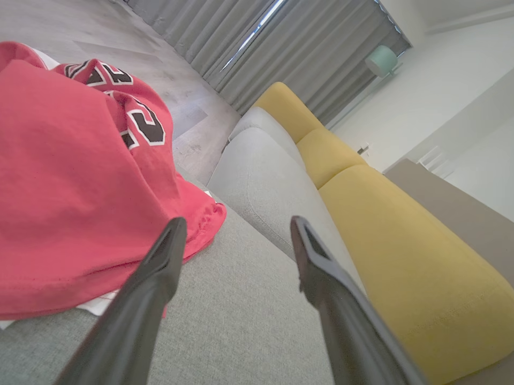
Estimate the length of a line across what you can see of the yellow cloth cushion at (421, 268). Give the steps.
True span ≈ 109.6 cm
Edges: (347, 169), (492, 363)
Span in pixels = √((492 − 347)² + (363 − 169)²) = 242 px
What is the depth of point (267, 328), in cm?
27.8
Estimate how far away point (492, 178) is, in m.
1.46
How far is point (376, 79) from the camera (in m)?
3.22
